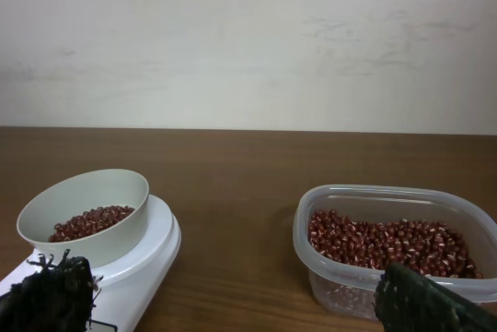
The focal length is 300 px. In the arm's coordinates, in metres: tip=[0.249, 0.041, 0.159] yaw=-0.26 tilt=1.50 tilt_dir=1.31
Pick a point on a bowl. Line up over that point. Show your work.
Bowl: at (104, 188)
Spot straight below the gripper: below the image
Gap right in the image ≈ -0.164 m
Gap up in the image ≈ 0.221 m
Image right, in the arm's axes = (cos(yaw), sin(yaw)) = (cos(-0.26), sin(-0.26)) = (0.966, -0.257)
Image up, in the arm's axes = (-sin(yaw), cos(yaw)) = (0.257, 0.966)
Move = gap right · image right + gap up · image up = -0.164 · (0.966, -0.257) + 0.221 · (0.257, 0.966) = (-0.102, 0.256) m
Target = tip + move = (0.249, 0.041) + (-0.102, 0.256) = (0.147, 0.297) m
Length of the move = √((-0.102)² + 0.256²) = 0.276 m
Lined up already (within 0.02 m)? 0.276 ≥ 0.02, so no
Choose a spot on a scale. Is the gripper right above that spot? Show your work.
Scale: at (134, 273)
Spot straight below the gripper: below the image
Gap right in the image ≈ -0.110 m
Gap up in the image ≈ 0.130 m
Image right, in the arm's axes = (cos(yaw), sin(yaw)) = (cos(-0.26), sin(-0.26)) = (0.966, -0.257)
Image up, in the arm's axes = (-sin(yaw), cos(yaw)) = (0.257, 0.966)
Move = gap right · image right + gap up · image up = -0.110 · (0.966, -0.257) + 0.130 · (0.257, 0.966) = (-0.073, 0.154) m
Target = tip + move = (0.249, 0.041) + (-0.073, 0.154) = (0.176, 0.195) m
Length of the move = √((-0.073)² + 0.154²) = 0.170 m
Lined up (within 0.02 m)? 0.170 ≥ 0.02, so no
